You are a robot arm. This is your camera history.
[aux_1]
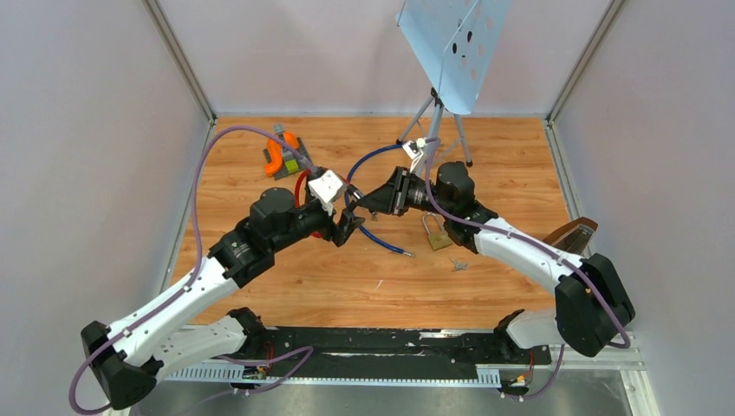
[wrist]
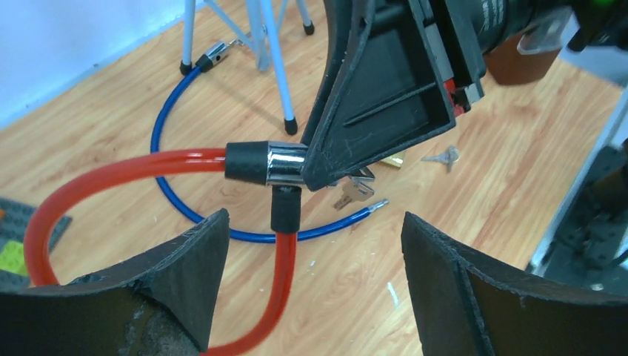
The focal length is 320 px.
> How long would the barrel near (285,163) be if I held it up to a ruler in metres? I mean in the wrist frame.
0.039 meters.
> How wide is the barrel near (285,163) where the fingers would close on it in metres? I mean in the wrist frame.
0.022 meters.
